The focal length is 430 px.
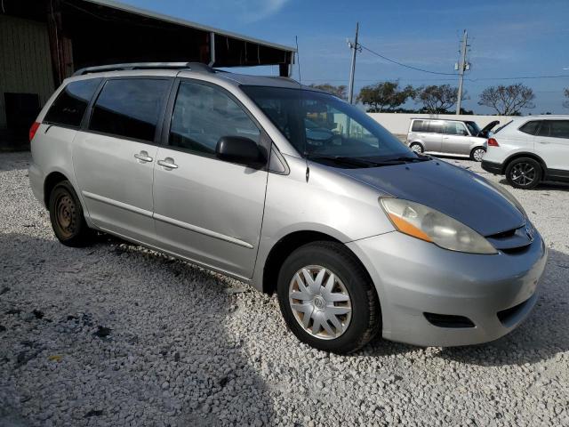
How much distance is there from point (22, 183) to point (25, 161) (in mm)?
3266

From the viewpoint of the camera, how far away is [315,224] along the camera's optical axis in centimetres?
252

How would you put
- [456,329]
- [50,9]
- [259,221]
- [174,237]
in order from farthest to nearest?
[50,9] > [174,237] > [259,221] > [456,329]

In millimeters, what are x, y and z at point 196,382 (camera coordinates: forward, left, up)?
(2336, 482, -922)

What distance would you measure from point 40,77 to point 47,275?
12948 millimetres

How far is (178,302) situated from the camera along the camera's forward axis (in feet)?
10.7

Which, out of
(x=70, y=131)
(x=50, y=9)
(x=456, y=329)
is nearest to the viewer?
(x=456, y=329)

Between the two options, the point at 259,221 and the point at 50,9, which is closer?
the point at 259,221

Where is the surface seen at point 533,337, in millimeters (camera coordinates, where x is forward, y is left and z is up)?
(2936, -1706, -848)

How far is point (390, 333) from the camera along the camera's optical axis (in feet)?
7.92

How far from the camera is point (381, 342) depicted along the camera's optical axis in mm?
2854

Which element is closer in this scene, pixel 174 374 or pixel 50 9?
pixel 174 374

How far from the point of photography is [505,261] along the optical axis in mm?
2348

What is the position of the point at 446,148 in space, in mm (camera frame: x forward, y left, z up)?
(17266, -6528, 2629)

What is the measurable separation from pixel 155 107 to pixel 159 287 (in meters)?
1.46

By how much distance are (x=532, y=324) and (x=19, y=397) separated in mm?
3269

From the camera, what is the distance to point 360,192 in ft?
8.06

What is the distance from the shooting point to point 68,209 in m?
4.25

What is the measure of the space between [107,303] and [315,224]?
1752 millimetres

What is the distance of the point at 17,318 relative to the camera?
288 cm

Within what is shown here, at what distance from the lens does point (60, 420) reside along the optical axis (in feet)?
6.59

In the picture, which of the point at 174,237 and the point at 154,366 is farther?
the point at 174,237

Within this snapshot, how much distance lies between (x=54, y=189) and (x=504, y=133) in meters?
9.24
